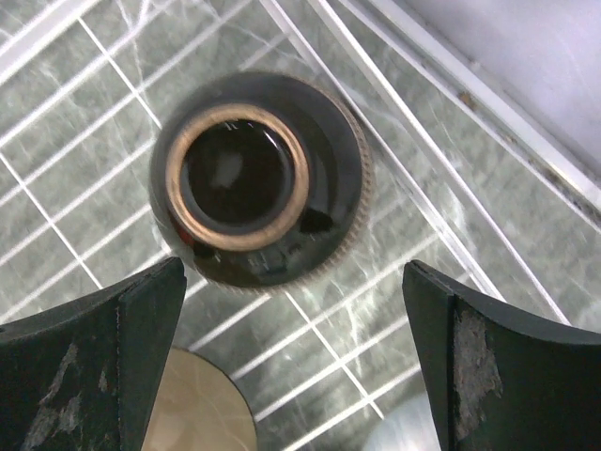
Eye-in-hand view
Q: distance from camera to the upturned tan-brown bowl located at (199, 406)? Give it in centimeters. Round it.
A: Roughly 18 cm from the viewpoint.
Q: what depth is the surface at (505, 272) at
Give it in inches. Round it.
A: Estimated at 9 in.
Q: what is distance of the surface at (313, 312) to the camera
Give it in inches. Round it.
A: Roughly 10 in from the viewpoint.
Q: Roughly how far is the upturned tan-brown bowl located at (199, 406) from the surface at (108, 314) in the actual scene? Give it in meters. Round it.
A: 0.11 m
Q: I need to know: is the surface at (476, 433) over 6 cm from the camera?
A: yes
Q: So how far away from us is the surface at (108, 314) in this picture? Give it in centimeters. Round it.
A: About 9 cm from the camera.
